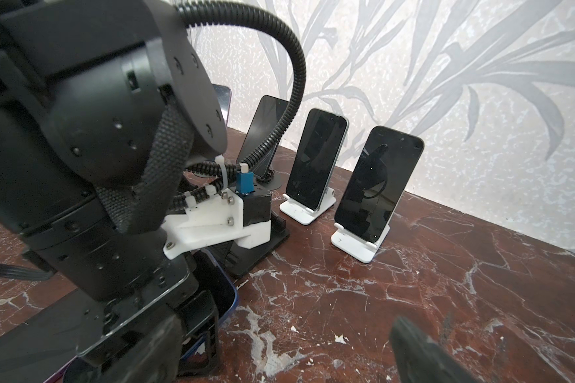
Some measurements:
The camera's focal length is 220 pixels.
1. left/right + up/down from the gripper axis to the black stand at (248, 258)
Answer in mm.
left by 51 mm, then down by 117 mm
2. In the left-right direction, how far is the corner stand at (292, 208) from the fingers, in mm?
right by 12 mm
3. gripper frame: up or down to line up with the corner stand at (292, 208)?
down
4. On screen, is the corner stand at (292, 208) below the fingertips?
no
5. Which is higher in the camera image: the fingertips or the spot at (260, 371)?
the fingertips
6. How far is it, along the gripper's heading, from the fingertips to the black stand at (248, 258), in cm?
about 17.7 cm
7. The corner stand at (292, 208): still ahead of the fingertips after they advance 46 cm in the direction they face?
no
